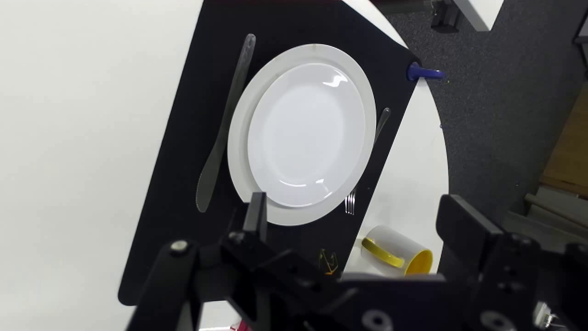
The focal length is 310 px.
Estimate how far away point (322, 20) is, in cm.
39.8
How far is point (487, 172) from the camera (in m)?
2.553
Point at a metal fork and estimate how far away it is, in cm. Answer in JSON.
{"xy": [350, 199], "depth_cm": 52.5}
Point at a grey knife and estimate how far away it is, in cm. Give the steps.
Pixel: (207, 180)
Opposite edges: (199, 209), (250, 33)
Span in the image = sqrt((250 - 199)^2 + (209 - 33)^2) = 183 px
True span ≈ 21.3 cm
Depth = focal length * true span / span in the image = 310 * 21.3 / 183 = 36.1 cm
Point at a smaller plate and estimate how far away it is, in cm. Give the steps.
Pixel: (307, 129)
Opposite edges: (279, 203), (333, 66)
Span in the image = sqrt((333 - 279)^2 + (203 - 66)^2) = 147 px
True span ≈ 18.7 cm
Depth = focal length * true span / span in the image = 310 * 18.7 / 147 = 39.4 cm
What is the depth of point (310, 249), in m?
0.512
